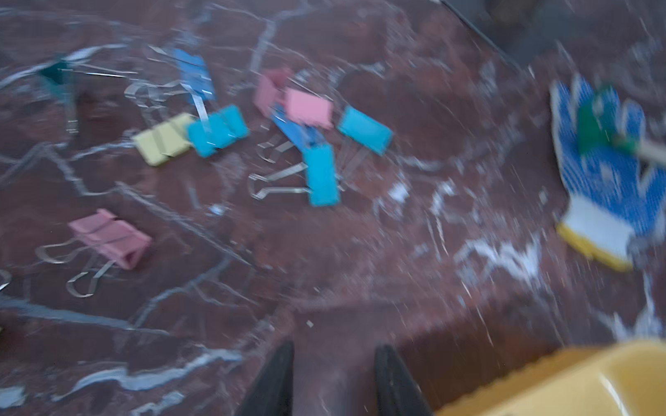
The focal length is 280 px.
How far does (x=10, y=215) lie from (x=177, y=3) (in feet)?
0.871

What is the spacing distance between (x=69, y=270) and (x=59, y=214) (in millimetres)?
49

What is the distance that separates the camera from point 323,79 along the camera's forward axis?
1.028ft

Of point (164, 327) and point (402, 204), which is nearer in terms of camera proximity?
point (164, 327)

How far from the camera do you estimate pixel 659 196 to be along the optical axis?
307 mm

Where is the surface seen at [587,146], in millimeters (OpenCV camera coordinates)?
(286, -65, 311)

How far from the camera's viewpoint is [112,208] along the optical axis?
241mm

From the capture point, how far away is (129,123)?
26.9cm

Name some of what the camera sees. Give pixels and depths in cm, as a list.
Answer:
- blue-dotted white glove (610,183): 30.2 cm

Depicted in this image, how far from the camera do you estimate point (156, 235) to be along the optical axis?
238mm

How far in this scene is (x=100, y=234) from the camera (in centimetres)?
21.7

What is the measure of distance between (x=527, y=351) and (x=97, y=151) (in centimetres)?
42.0

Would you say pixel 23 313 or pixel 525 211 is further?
pixel 525 211

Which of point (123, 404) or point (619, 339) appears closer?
point (123, 404)

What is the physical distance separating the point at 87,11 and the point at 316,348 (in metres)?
0.416

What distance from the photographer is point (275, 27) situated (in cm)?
33.1

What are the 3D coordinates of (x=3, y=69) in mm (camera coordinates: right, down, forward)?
(-327, -129, 272)

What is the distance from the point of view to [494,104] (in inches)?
12.98
